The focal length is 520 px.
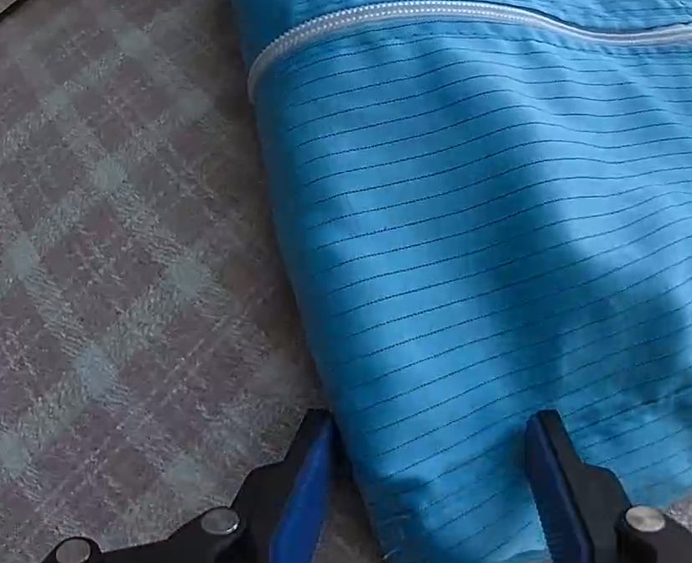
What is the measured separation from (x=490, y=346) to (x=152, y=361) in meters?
0.094

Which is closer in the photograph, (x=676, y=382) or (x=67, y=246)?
(x=676, y=382)

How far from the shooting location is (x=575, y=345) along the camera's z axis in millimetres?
114

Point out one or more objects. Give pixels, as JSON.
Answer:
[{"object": "white zipper", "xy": [465, 10]}, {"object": "blue pinstriped garment", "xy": [555, 191]}]

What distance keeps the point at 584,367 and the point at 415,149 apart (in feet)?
0.230

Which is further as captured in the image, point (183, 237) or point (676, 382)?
point (183, 237)

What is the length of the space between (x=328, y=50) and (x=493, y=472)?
122mm

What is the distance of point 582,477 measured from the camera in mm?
80

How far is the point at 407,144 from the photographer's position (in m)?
0.132

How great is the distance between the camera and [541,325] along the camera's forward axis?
0.380ft

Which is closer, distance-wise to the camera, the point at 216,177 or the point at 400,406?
the point at 400,406

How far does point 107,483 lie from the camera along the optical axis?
0.128 m

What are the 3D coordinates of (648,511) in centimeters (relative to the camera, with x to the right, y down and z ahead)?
(4.6, 3.6, 6.4)

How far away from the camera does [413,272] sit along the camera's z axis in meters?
0.121

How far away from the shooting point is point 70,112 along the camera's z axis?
0.576 ft

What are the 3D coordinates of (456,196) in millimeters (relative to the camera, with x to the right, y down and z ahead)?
(28, -22, 128)

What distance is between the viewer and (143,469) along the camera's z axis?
0.426 feet

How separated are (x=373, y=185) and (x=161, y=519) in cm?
10.6
